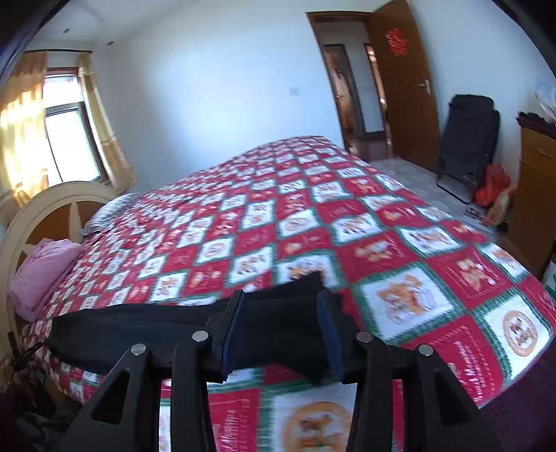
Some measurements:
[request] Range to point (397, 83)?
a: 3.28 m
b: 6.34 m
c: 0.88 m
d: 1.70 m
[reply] d
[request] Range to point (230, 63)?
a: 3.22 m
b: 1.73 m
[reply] b
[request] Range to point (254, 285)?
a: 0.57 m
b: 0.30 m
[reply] b
